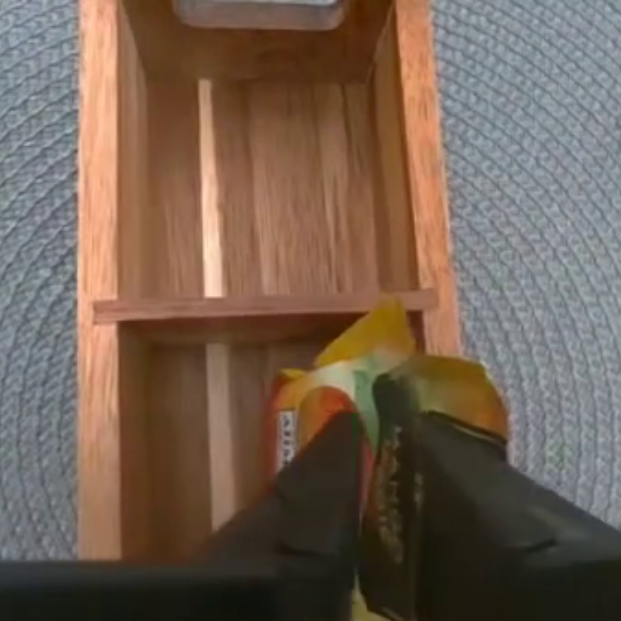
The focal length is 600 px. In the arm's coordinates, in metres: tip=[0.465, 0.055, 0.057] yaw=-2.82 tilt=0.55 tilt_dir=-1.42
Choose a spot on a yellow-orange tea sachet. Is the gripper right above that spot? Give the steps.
Yellow-orange tea sachet: at (374, 371)
Where the gripper would land: (346, 441)
Offset right in the picture ≈ -0.003 m
Offset up in the picture ≈ 0.011 m
Picture right, in the arm's axes = (cos(yaw), sin(yaw)) = (cos(-2.82), sin(-2.82)) = (-0.949, -0.316)
Picture up, in the arm's axes = (-sin(yaw), cos(yaw)) = (0.316, -0.949)
Move = offset right × picture right + offset up × picture up = -0.003 × (-0.949, -0.316) + 0.011 × (0.316, -0.949) = (0.006, -0.009) m
New position = tip + move = (0.465, 0.055) + (0.006, -0.009) = (0.471, 0.046) m
Distance to move = √(0.006² + (-0.009)²) = 0.011 m
Lined up (within 0.02 m)? 0.011 < 0.02, so yes
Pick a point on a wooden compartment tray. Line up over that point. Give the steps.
Wooden compartment tray: at (107, 222)
Where the gripper would land: (346, 441)
Offset right in the picture ≈ -0.056 m
Offset up in the picture ≈ 0.044 m
Picture right, in the arm's axes = (cos(yaw), sin(yaw)) = (cos(-2.82), sin(-2.82)) = (-0.949, -0.316)
Picture up, in the arm's axes = (-sin(yaw), cos(yaw)) = (0.316, -0.949)
Move = offset right × picture right + offset up × picture up = -0.056 × (-0.949, -0.316) + 0.044 × (0.316, -0.949) = (0.067, -0.024) m
New position = tip + move = (0.465, 0.055) + (0.067, -0.024) = (0.532, 0.031) m
Distance to move = √(0.067² + (-0.024)²) = 0.071 m
Lined up to begin with (within 0.02 m)? 0.071 ≥ 0.02, so no
